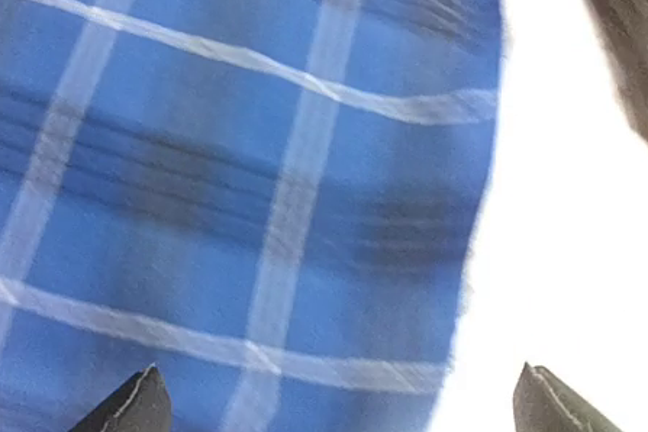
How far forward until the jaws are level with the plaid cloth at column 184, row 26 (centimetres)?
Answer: 15.4 centimetres
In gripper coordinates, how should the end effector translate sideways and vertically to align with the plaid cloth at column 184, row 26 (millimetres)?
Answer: left: 71 millimetres, up: 48 millimetres
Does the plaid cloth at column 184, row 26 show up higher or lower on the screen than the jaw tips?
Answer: higher
